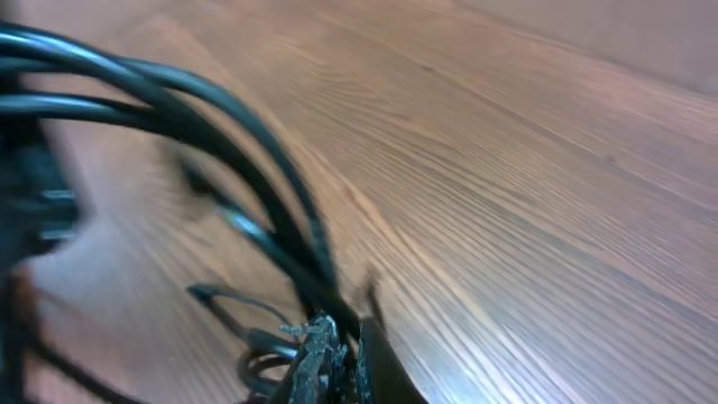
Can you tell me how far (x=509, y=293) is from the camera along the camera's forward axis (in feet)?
1.038

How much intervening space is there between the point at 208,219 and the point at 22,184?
37.3cm

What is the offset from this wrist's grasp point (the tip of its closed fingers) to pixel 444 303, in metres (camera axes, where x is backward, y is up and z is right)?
(-0.225, -0.056, 0.078)

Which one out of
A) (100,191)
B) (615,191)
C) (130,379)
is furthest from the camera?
(100,191)

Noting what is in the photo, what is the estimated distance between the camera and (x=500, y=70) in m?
0.493

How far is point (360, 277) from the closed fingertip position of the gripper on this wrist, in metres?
0.255

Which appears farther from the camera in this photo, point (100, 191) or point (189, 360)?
point (100, 191)

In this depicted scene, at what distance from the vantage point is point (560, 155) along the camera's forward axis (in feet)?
1.292

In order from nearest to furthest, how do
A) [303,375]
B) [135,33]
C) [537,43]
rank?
[303,375], [537,43], [135,33]

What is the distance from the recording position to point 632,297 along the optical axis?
0.977 feet

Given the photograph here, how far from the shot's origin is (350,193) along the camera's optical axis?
16.12 inches

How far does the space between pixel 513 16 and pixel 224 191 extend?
494mm

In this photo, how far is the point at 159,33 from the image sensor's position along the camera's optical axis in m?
0.728

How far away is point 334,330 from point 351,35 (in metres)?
0.607

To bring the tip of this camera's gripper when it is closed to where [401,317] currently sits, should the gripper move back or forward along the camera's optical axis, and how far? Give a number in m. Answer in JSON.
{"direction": "forward", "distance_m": 0.225}

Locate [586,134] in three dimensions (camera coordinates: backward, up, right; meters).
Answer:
(-0.406, 0.074, 0.259)

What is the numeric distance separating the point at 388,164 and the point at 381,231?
0.091 m

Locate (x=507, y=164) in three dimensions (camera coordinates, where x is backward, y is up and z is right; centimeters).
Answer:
(-39.8, 3.9, 16.6)

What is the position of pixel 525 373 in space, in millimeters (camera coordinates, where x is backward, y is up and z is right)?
(-279, -133, 131)

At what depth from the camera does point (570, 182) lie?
37.2 cm

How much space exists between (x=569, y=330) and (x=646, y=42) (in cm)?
37.1

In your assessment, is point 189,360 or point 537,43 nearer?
point 189,360

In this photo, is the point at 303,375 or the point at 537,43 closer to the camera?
the point at 303,375

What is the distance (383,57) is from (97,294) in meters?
0.479

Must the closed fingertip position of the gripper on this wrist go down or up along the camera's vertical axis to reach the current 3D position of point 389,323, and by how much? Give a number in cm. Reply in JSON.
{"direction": "down", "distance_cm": 7.3}

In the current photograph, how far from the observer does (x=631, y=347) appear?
0.909 feet

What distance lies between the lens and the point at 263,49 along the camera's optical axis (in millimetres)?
623
